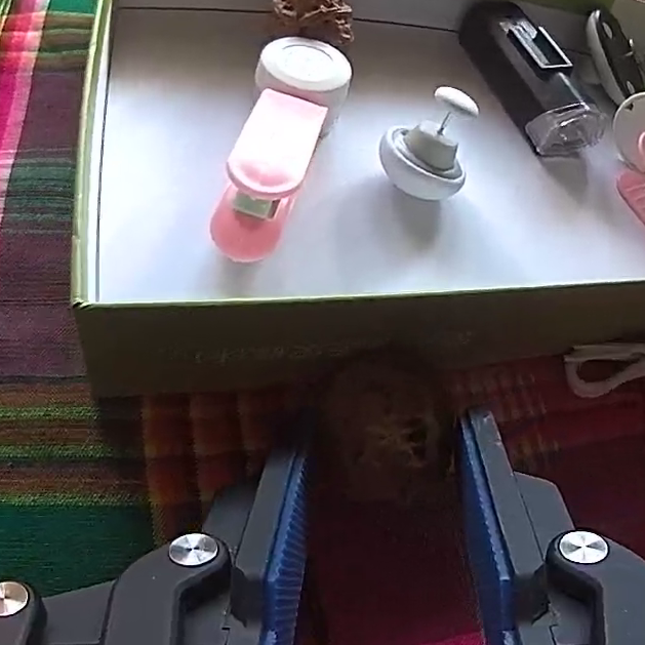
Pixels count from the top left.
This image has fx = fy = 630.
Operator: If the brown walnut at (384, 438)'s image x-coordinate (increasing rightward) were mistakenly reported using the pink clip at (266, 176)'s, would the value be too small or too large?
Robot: too small
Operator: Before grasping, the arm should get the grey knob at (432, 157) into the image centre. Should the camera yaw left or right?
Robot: right
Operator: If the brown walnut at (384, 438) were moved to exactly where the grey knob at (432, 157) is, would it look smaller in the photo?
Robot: yes
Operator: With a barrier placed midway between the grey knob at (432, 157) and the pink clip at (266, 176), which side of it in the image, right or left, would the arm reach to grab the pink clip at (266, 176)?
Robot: left
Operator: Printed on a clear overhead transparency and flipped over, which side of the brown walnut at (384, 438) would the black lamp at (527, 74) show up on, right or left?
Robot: left
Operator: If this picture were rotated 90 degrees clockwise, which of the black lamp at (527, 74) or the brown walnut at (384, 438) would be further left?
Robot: the brown walnut
